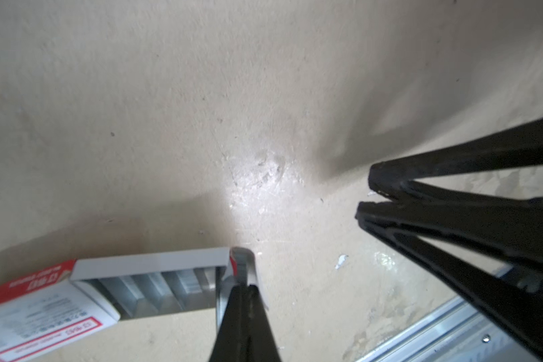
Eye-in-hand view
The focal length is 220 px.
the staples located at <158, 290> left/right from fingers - Left: 0.038 m
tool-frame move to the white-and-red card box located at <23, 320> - Left: 0.091 m, then down: 0.006 m, then back: 0.003 m
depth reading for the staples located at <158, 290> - 0.101 m
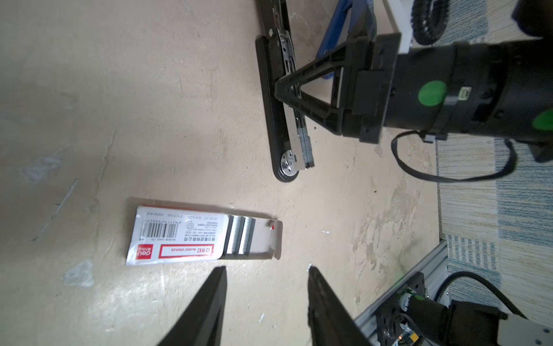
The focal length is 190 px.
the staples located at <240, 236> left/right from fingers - Left: 0.024 m
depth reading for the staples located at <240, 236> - 0.193 m
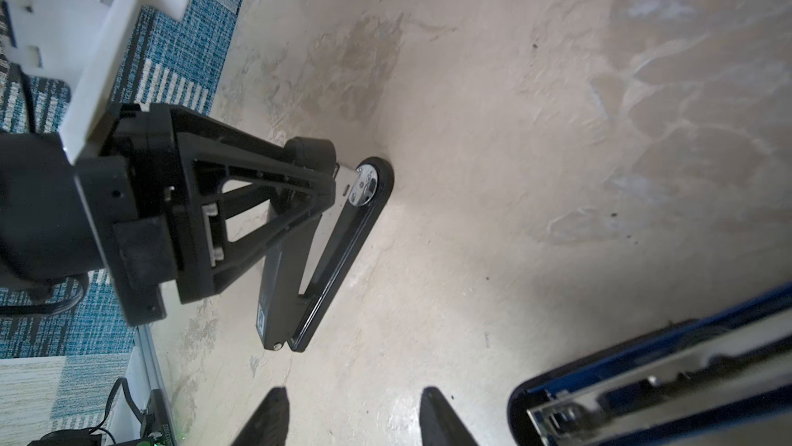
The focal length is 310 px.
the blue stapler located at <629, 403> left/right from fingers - Right: 0.083 m
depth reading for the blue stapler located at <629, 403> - 0.090 m
